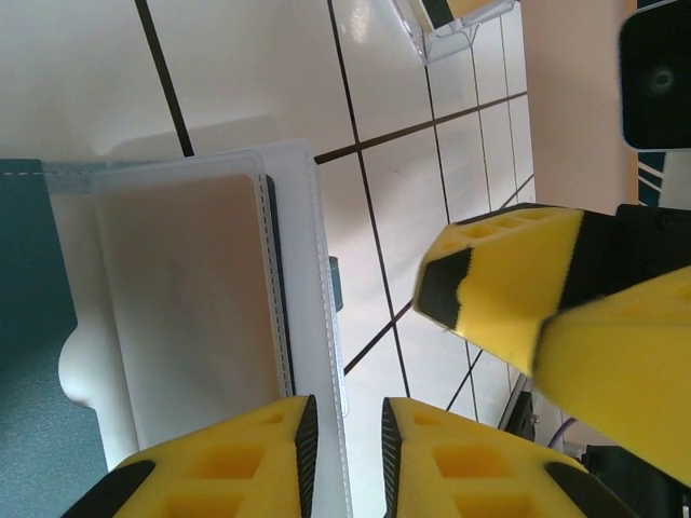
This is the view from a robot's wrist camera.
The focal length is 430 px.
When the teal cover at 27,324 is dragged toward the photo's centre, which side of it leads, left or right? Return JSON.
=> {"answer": "right"}
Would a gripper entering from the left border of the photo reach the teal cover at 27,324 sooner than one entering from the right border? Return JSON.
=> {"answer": "yes"}
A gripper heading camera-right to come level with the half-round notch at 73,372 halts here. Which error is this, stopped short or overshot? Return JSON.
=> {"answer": "overshot"}
